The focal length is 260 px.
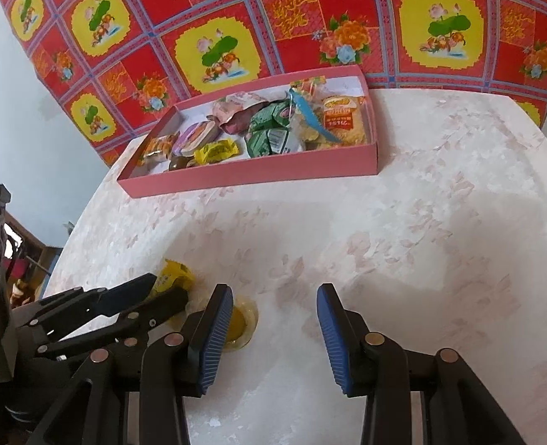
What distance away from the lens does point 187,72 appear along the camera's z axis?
0.307 m

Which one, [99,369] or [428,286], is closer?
[99,369]

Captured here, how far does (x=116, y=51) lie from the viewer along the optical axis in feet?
0.889

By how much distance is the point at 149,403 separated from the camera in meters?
0.047

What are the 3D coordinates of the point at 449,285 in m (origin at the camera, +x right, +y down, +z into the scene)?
(0.109, 0.039, 0.128)

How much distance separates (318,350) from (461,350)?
0.086m

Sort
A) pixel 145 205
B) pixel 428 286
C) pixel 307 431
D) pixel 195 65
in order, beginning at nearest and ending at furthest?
1. pixel 307 431
2. pixel 428 286
3. pixel 145 205
4. pixel 195 65

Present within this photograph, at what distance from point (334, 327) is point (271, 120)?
0.203 metres

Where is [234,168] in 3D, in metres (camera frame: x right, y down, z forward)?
(-0.033, -0.046, 0.213)

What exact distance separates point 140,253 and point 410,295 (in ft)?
0.754

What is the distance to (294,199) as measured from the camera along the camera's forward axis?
20.5 centimetres

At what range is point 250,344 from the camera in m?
0.147

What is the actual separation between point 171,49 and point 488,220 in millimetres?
407

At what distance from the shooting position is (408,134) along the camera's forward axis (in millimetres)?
213

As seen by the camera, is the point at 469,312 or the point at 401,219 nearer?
the point at 469,312

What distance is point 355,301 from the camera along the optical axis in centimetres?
14.4

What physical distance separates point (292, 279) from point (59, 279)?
30.4cm

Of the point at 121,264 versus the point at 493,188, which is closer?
the point at 493,188

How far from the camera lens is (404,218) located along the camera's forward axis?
0.165 meters

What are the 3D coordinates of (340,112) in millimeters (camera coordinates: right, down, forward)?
(63, -104, 219)

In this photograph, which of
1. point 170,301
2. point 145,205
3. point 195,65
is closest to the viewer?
point 170,301

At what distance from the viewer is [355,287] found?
0.149m

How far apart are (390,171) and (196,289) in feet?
0.590
